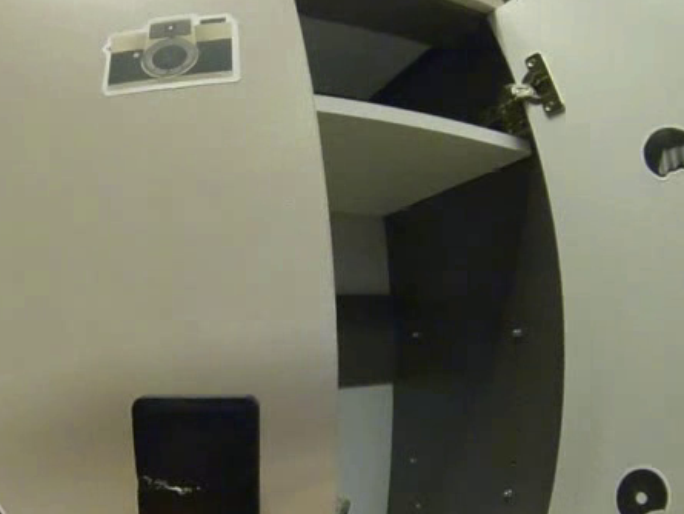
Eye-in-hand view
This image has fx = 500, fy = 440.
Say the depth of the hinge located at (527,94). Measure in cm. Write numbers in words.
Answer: thirty-six centimetres
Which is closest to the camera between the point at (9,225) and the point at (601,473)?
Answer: the point at (9,225)
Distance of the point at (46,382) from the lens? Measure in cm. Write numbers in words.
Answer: thirteen centimetres
